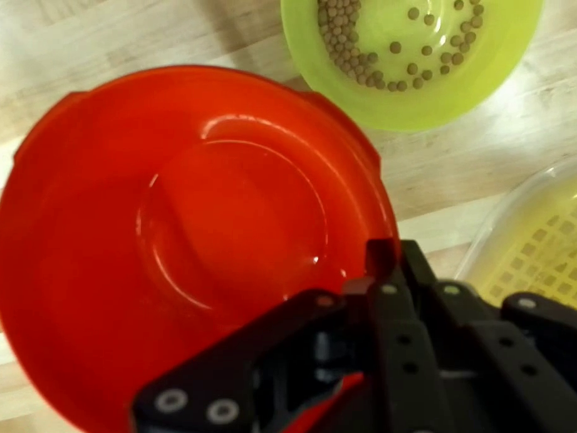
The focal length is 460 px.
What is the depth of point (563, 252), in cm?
27.5
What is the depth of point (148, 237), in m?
0.215
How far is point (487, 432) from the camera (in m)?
0.082
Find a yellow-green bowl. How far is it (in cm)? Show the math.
Pixel: (414, 108)
Edge pixels: (296, 65), (517, 65)
Apparent span = 517 - 296 = 221 px
True span ≈ 10.8 cm
Distance from the camera = focal length × true span / apparent span = 460 × 10.8 / 221 = 22.5 cm
